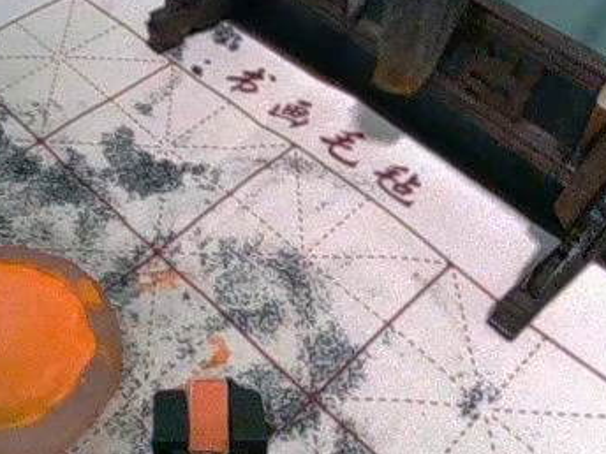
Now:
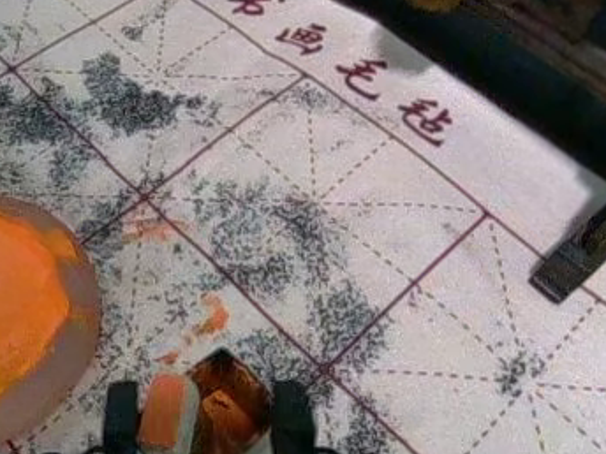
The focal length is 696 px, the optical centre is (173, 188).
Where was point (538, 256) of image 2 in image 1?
[494, 300]
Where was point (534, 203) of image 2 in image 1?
[490, 254]
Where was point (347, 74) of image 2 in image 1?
[330, 144]
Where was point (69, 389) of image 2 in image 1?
[96, 416]
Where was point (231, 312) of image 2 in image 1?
[233, 349]
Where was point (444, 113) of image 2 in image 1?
[414, 177]
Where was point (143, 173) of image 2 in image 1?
[156, 231]
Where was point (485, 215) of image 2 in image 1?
[448, 265]
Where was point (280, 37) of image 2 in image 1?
[272, 112]
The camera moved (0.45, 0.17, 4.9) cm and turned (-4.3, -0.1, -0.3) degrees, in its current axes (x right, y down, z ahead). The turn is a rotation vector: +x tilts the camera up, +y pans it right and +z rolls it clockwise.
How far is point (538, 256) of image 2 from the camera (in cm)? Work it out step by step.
Match in image 1: (494, 300)
Lens distortion: small
Corrected for the turn = (494, 300) rotated by (4.3, 0.1, 0.3) degrees = (492, 249)
Disparity in x = 492 - 538 = -46 px
Pixels from centre = 492 - 173 = 319 px
Depth = (focal length · move right - pixels from centre · move ahead) / disparity = (696 · 0.45 - 319 · 4.9) / (-46) = (313.2 - 1563.1) / (-46) = -1249.9 / (-46) = 27.2 cm
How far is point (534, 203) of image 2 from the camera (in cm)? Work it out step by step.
Match in image 1: (490, 254)
Lens distortion: small
Corrected for the turn = (490, 254) rotated by (4.3, 0.1, 0.3) degrees = (490, 203)
Disparity in x = 490 - 534 = -44 px
Pixels from centre = 490 - 173 = 317 px
Depth = (focal length · move right - pixels from centre · move ahead) / disparity = (696 · 0.45 - 317 · 4.9) / (-44) = (313.2 - 1553.3) / (-44) = -1240.1 / (-44) = 28.2 cm
